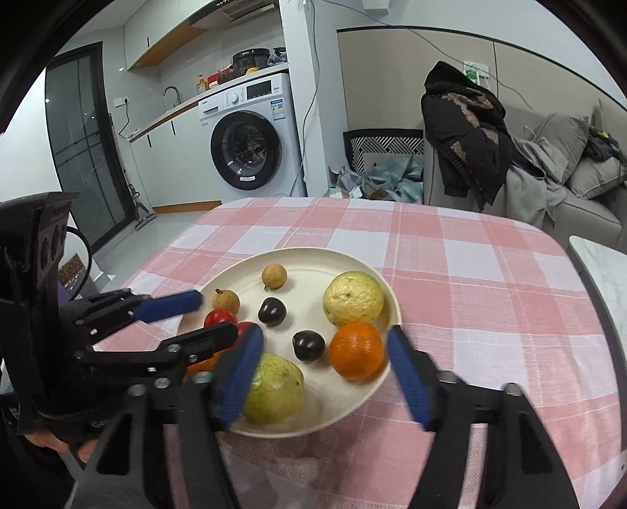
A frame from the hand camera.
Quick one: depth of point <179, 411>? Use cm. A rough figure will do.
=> Close to 6 centimeters.
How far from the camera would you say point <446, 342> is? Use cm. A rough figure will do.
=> I'd estimate 18 centimeters.
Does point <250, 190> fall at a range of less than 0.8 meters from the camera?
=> No.
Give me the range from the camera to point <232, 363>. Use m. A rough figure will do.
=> 0.09 meters.
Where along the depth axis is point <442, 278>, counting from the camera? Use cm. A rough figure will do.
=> Approximately 24 centimeters.
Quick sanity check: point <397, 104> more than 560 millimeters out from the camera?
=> Yes.
